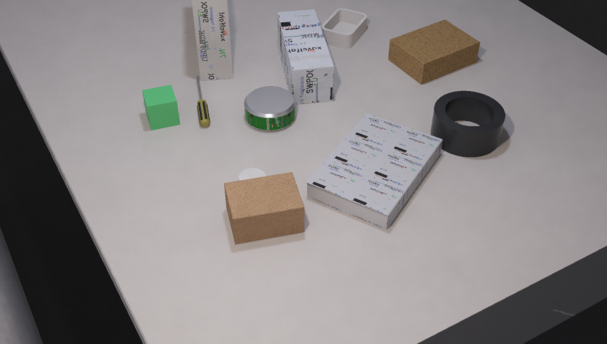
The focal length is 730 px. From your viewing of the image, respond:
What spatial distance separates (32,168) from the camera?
216.2 cm

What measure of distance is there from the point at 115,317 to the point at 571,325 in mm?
1599

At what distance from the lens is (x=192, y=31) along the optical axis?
55.94 inches

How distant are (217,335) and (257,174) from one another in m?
0.278

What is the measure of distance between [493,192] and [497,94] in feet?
0.822

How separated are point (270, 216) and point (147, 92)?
34.8 centimetres

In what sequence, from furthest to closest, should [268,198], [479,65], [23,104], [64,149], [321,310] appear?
[23,104], [479,65], [64,149], [268,198], [321,310]

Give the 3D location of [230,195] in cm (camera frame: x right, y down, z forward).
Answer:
(-10.1, 3.2, 100.7)

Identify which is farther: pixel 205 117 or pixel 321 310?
pixel 205 117

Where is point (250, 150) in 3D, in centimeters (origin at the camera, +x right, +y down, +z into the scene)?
(-8.4, -3.3, 115.5)

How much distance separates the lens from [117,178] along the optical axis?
1.107 meters

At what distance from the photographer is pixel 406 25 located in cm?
144.0

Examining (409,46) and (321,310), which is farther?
(409,46)

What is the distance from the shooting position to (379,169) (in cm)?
107.9

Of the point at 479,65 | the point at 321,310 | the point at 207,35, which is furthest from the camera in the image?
the point at 479,65

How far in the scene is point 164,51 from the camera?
1369 mm

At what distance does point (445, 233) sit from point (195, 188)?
0.371 m

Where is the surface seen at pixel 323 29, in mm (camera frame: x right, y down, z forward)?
(37, -266, 1373)

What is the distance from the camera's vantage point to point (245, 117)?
1.202 m

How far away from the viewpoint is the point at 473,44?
51.43 inches

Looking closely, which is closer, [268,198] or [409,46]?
[268,198]

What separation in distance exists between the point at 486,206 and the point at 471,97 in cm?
20.6

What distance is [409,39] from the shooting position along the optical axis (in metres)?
1.319
